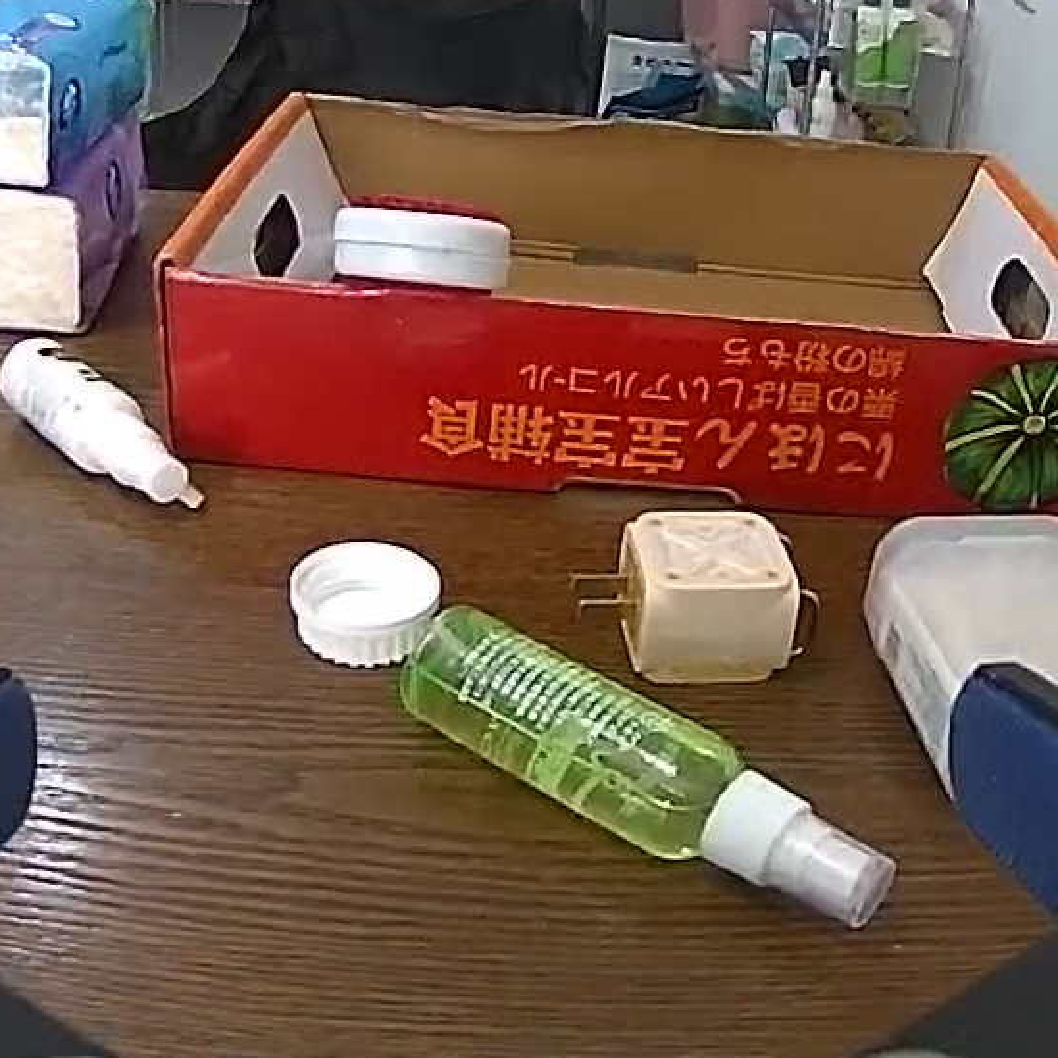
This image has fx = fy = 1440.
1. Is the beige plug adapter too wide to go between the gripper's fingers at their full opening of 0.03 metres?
Yep.
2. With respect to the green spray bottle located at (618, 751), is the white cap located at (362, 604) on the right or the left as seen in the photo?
left
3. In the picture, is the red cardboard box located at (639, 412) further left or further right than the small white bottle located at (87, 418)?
right
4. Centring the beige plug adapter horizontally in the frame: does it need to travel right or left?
left
